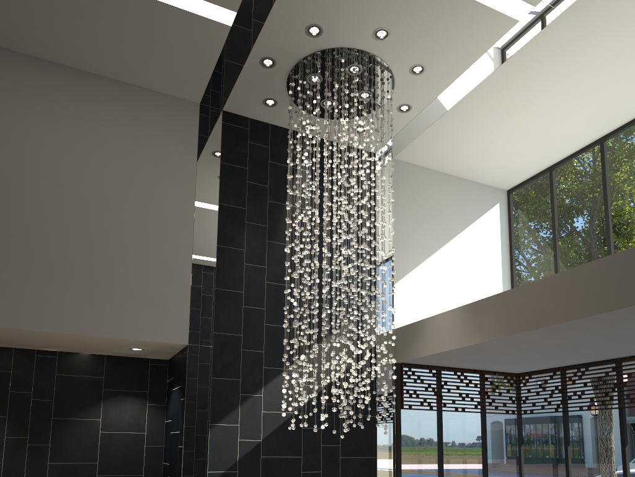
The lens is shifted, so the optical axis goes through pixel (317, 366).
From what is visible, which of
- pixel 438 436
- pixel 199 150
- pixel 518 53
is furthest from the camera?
pixel 438 436

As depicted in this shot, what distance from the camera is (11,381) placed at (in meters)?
6.68

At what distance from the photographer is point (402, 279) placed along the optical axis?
788cm

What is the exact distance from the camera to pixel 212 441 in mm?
6369

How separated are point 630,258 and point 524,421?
170 inches

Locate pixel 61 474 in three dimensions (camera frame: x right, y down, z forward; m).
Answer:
(-3.25, 1.36, 6.79)

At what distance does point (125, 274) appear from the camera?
243 inches

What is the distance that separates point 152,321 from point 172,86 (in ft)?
9.54

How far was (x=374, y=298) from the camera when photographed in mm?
7625

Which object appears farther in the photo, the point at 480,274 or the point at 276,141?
the point at 480,274

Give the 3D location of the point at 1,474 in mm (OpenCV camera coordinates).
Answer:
(-3846, 1308, 6508)

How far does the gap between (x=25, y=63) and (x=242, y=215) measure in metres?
2.88

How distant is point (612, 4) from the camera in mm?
5254

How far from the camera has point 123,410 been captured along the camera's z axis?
284 inches

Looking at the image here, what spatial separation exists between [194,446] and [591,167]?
6.69 meters

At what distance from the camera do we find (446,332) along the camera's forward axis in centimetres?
663

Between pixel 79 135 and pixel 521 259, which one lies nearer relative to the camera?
pixel 79 135

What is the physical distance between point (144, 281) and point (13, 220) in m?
1.46

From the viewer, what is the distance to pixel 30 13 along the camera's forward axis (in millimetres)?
5447

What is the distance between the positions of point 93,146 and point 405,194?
437 centimetres

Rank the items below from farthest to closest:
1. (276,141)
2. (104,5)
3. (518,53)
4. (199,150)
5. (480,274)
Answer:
(480,274)
(276,141)
(199,150)
(518,53)
(104,5)

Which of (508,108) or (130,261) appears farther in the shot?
(508,108)

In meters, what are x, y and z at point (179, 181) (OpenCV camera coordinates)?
(-1.70, -2.29, 6.60)
